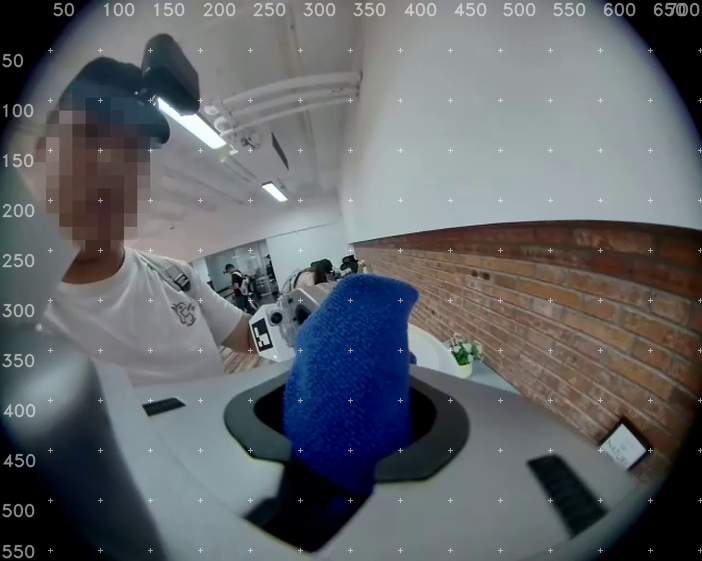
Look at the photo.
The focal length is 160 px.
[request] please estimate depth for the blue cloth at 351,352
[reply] 0.06m, roughly.
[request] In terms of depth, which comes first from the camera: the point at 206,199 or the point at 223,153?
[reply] The point at 223,153 is the nearer one.
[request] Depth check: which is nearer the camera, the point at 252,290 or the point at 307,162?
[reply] The point at 307,162, I think.
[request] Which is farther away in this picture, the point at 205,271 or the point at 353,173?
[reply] Probably the point at 205,271.
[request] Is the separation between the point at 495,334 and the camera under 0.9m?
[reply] yes
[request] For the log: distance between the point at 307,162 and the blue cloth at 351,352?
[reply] It comes to 3.66m.
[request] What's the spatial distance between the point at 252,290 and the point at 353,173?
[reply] Roughly 3.30m.
